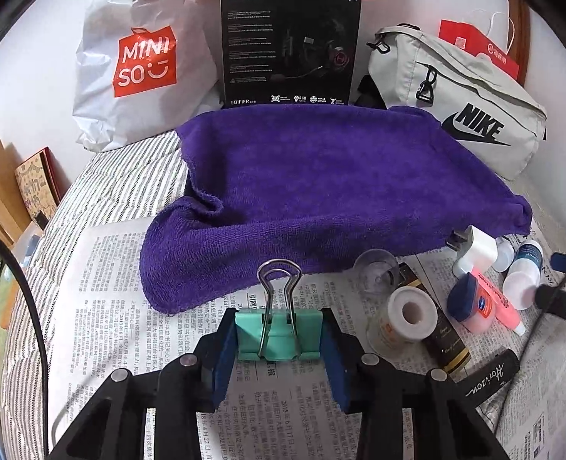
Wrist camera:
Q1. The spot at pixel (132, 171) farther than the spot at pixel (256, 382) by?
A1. about 134 mm

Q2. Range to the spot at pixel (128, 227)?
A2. about 163 mm

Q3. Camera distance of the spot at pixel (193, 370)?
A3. about 65 mm

